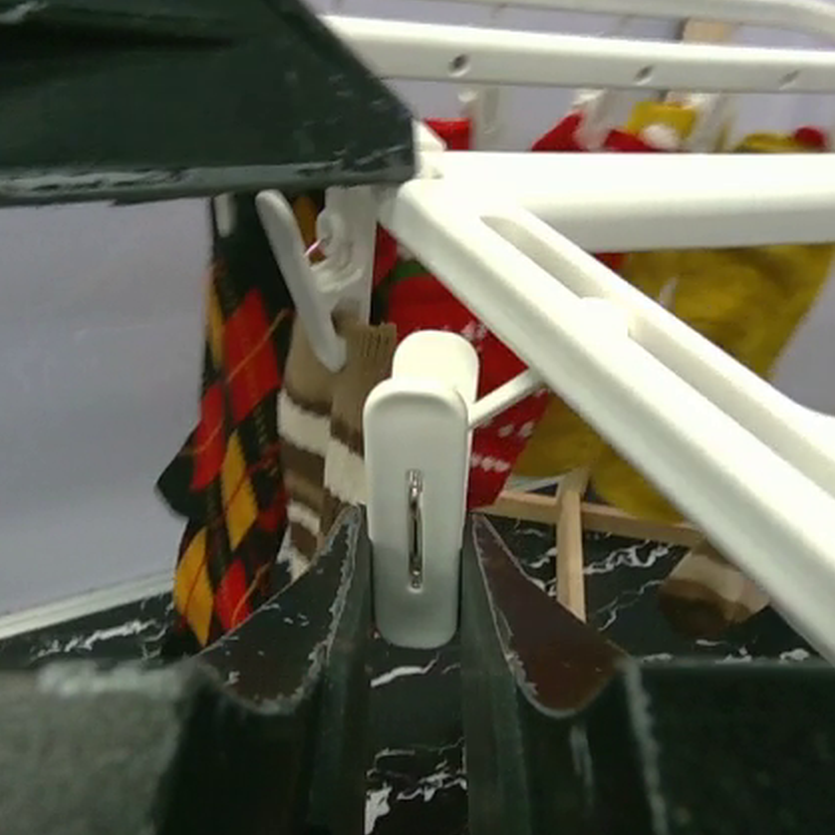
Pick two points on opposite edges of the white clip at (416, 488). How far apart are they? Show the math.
True size ≈ 1.5 cm
Endpoints: (367, 484), (466, 492)
Size in the image = sqrt((466 - 367)^2 + (492 - 484)^2) = 99 px
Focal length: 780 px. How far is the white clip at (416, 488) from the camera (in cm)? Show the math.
Distance from the camera = focal length * true size / size in the image = 780 * 1.5 / 99 = 11.8 cm
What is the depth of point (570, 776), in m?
0.04
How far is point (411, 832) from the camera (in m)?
0.51
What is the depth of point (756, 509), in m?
0.09
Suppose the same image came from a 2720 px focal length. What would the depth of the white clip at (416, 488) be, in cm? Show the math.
Distance from the camera = focal length * true size / size in the image = 2720 * 1.5 / 99 = 41.2 cm
